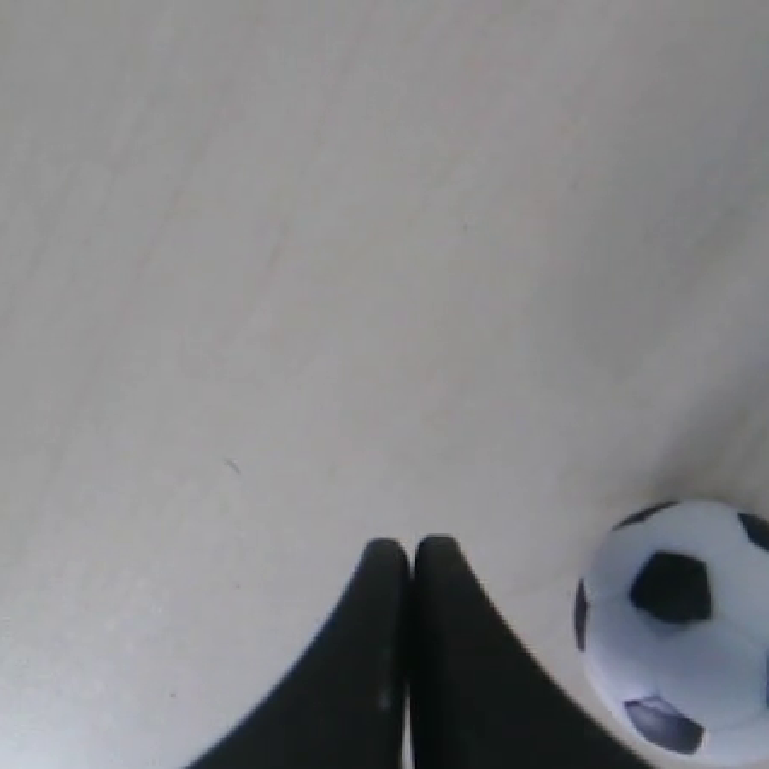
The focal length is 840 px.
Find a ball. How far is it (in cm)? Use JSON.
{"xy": [706, 628], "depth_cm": 10.5}
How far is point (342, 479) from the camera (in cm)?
14.0
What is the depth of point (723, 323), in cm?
12.1
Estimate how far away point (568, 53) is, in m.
0.110
